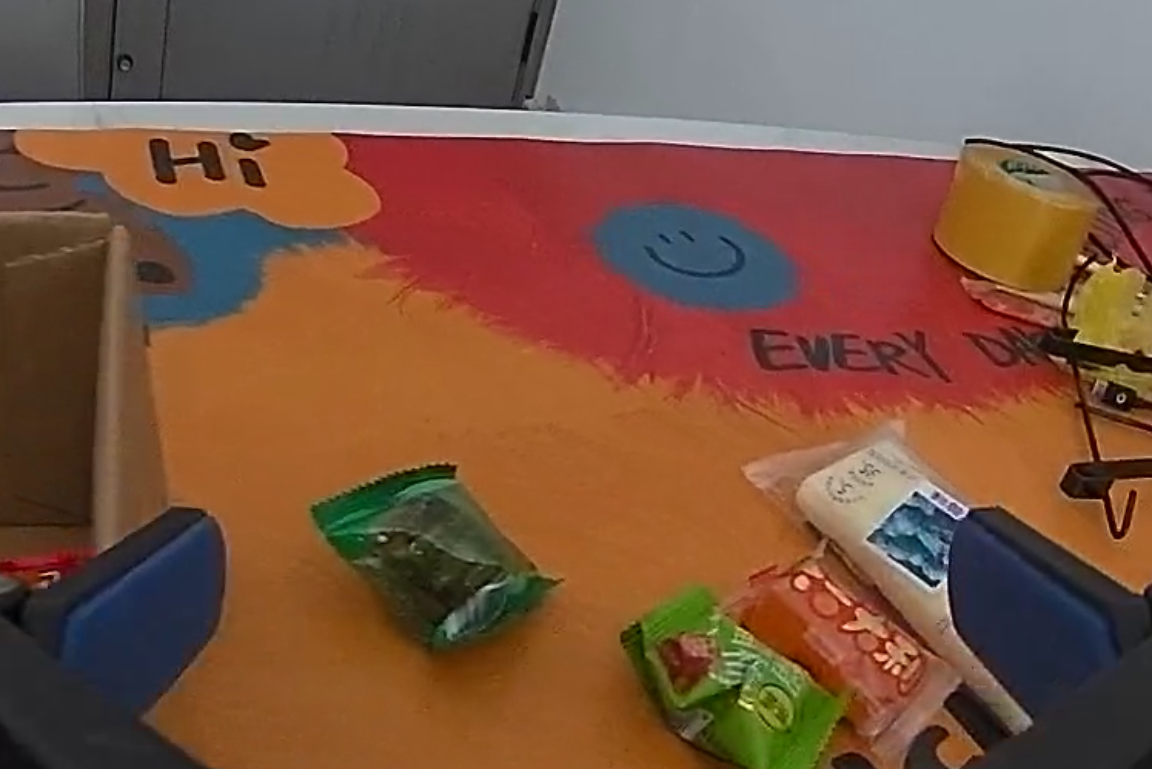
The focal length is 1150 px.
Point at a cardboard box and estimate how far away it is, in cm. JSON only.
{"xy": [111, 387], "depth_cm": 20.0}
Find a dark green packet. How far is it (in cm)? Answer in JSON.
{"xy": [435, 572], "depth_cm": 28.0}
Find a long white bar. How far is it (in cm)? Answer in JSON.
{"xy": [889, 533], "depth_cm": 33.8}
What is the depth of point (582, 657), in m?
0.301
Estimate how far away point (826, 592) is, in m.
0.307
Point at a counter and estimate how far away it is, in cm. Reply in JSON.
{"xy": [450, 418], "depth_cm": 37.7}
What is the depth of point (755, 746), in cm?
26.2
